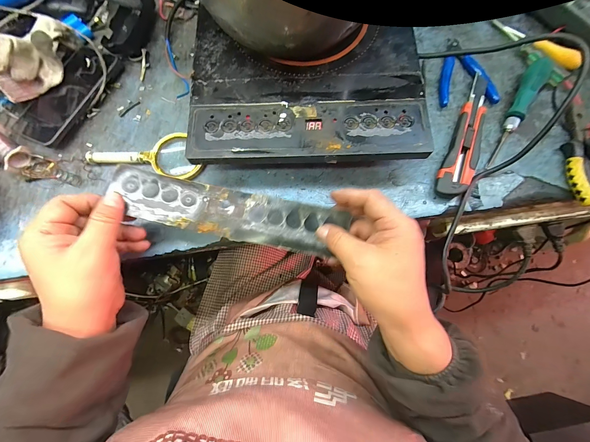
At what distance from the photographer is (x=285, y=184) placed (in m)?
0.348

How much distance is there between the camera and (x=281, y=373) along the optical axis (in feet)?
0.976

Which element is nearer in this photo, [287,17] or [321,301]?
[287,17]

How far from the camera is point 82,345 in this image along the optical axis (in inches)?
9.10

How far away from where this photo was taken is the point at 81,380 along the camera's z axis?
0.780 ft

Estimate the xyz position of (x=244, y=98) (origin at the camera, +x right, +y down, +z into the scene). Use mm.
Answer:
(-61, -147, 315)

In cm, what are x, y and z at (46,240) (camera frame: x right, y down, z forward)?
(-22.0, 1.7, 23.3)

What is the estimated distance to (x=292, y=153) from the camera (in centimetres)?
29.6

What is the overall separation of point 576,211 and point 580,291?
3.957 feet

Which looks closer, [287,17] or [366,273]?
[366,273]

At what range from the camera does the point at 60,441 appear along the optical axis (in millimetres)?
234

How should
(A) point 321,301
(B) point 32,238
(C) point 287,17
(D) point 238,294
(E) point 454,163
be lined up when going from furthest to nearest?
(D) point 238,294 → (A) point 321,301 → (E) point 454,163 → (C) point 287,17 → (B) point 32,238

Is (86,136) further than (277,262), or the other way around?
(277,262)

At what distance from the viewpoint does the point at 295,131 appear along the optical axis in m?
0.305

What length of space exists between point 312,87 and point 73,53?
0.373 meters

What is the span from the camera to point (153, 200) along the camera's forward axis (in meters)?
0.290

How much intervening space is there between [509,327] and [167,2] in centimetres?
142.3

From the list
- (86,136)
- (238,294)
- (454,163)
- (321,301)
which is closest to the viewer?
(454,163)

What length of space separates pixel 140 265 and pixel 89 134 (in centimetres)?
83.6

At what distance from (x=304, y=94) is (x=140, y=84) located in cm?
25.9

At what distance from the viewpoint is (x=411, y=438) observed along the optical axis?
0.243 metres

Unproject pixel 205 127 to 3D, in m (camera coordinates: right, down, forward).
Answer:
(-0.104, -0.109, 0.306)

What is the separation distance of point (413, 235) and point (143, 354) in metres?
1.156
